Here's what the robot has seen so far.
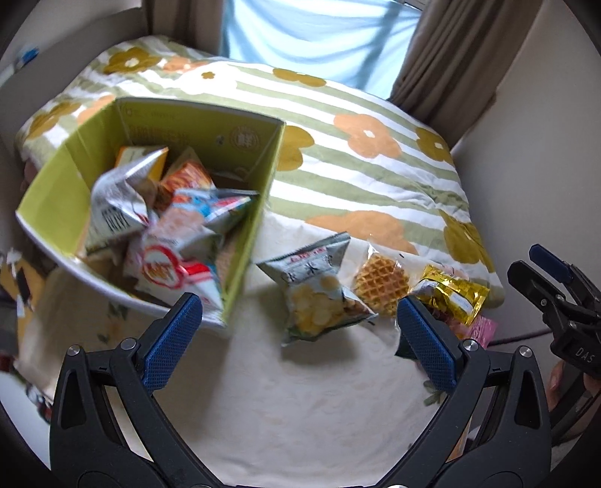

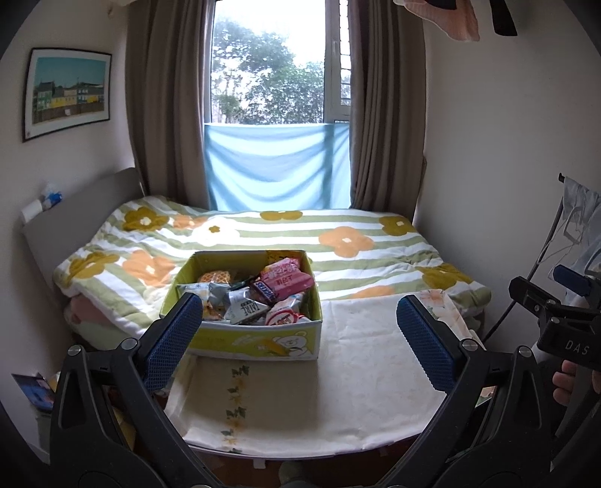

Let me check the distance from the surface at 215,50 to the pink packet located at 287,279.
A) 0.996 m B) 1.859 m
B) 1.859 m

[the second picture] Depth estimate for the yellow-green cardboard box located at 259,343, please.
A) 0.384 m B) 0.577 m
A) 0.384 m

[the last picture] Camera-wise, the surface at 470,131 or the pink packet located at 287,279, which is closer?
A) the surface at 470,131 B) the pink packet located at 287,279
B) the pink packet located at 287,279

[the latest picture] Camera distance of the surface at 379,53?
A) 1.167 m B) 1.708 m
A) 1.167 m

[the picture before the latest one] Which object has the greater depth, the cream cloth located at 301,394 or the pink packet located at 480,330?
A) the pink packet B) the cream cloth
A) the pink packet

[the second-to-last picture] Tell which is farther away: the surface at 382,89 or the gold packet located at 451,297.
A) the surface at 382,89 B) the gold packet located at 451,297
A) the surface at 382,89

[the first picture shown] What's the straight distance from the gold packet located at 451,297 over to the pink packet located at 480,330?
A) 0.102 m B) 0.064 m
A) 0.102 m

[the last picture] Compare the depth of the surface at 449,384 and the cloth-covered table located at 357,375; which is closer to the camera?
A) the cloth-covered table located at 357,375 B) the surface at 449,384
B) the surface at 449,384

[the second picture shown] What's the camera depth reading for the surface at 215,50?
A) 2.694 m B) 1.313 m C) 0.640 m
B) 1.313 m

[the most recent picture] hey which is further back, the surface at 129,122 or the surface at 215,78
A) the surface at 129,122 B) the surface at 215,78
B) the surface at 215,78

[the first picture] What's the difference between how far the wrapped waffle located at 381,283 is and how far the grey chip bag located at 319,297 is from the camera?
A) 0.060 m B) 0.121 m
A) 0.060 m

